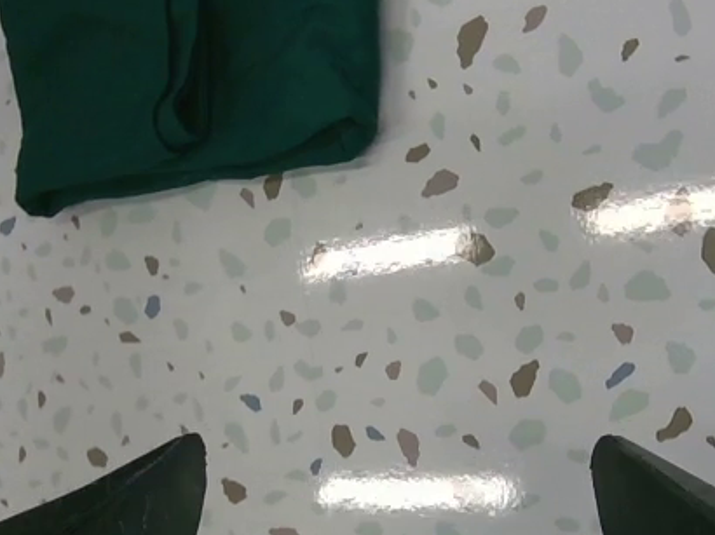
1. If I wanted my jaws lined up with the green cloth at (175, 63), how far would I slide sideways (cm)?
left 12.6 cm
2. tcp to the green cloth along the approach axis, how far
Use cm.
around 28.9 cm
